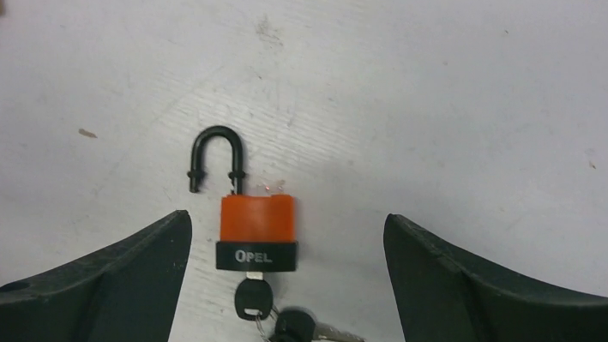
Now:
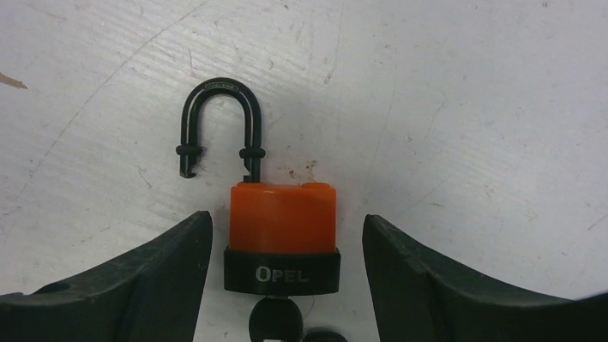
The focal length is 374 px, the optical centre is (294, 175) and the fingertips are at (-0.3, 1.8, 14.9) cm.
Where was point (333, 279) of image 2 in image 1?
[290, 261]
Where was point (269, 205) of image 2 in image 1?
[246, 209]
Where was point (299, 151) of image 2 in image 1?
[272, 174]
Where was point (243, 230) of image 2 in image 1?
[227, 226]
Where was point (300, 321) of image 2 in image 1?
[271, 293]
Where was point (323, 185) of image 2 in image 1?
[286, 196]
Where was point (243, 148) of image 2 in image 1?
[231, 172]
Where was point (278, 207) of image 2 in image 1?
[252, 210]
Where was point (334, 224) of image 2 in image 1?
[293, 221]
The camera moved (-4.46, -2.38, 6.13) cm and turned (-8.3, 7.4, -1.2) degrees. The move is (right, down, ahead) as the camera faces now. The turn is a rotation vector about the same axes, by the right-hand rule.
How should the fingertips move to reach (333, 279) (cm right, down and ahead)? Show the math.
Same point in image 1: (290, 261)
Lens distortion: small
Corrected for the turn = (290, 261) rotated by (8.3, -7.4, 1.2) degrees = (241, 205)
Disparity in x = 241 - 333 = -92 px
Pixels from centre = 241 - 294 = -53 px
Depth = (focal length · move right - pixels from centre · move ahead) / disparity = (374 · (-4.46) - (-53) · 6.13) / (-92) = (-1668.04 - (-324.89)) / (-92) = -1343.15 / (-92) = 14.6 cm
Right of the camera = (x - centre x) · depth / focal length = (333 - 294) · 14.6 / 374 = 1.5 cm
Down from the camera = (y - centre y) · depth / focal length = (279 - 175) · 14.6 / 374 = 4.1 cm
Offset = (right, down, depth) - fingertips = (1.5, 4.1, 14.6) - (-0.3, 1.8, 14.9) = (1.8, 2.3, -0.3) cm
If I closed now, would that point be between the fingertips? maybe
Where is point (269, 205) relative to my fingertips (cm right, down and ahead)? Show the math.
Same point in image 1: (246, 209)
Lens distortion: small
Corrected for the turn = (246, 209) rotated by (8.3, -7.4, 1.2) degrees = (196, 153)
Disparity in x = 196 - 269 = -73 px
Pixels from centre = 196 - 294 = -98 px
Depth = (focal length · move right - pixels from centre · move ahead) / disparity = (374 · (-4.46) - (-98) · 6.13) / (-73) = (-1668.04 - (-600.74)) / (-73) = -1067.3 / (-73) = 14.6 cm
Right of the camera = (x - centre x) · depth / focal length = (269 - 294) · 14.6 / 374 = -1.0 cm
Down from the camera = (y - centre y) · depth / focal length = (205 - 175) · 14.6 / 374 = 1.2 cm
Offset = (right, down, depth) - fingertips = (-1.0, 1.2, 14.6) - (-0.3, 1.8, 14.9) = (-0.7, -0.6, -0.3) cm
If I closed now, would that point be between the fingertips? yes
